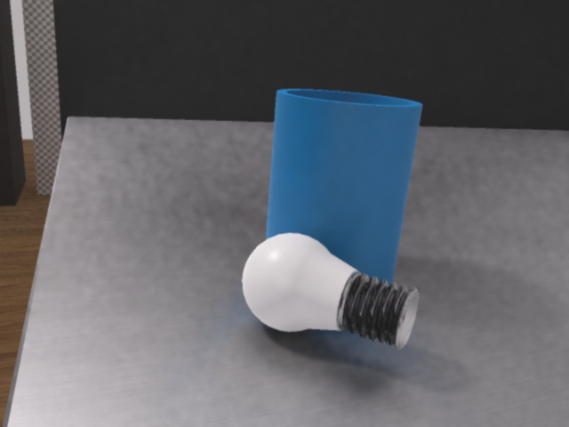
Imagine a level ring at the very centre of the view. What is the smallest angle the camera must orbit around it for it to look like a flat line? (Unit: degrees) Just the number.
18
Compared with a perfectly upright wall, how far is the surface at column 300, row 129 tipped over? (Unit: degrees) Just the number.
0
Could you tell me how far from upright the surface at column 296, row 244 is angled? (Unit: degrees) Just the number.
74
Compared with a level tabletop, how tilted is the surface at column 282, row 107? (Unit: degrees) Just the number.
90
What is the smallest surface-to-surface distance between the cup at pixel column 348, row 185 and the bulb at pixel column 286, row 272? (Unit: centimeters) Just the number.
0.7
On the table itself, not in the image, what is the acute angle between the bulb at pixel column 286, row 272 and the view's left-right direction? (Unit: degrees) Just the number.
29
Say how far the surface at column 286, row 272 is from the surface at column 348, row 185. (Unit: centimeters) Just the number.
5.6
